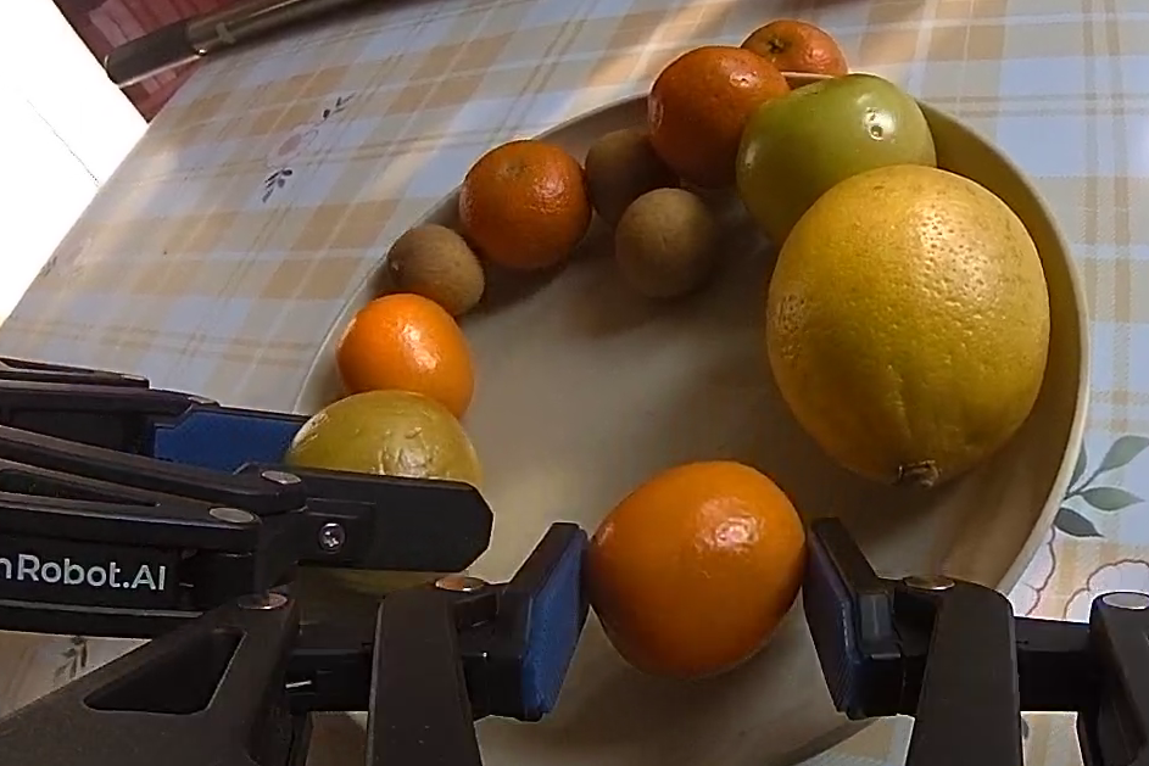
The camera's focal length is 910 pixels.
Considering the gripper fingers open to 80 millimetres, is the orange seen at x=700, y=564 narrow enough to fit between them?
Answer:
Yes
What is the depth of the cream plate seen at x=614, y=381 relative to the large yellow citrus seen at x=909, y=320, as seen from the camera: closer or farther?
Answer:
farther
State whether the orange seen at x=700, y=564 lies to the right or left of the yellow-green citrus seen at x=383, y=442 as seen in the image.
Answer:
right
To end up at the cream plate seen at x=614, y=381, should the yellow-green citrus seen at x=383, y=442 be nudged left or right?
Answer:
right
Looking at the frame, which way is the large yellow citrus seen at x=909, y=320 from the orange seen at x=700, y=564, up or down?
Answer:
up
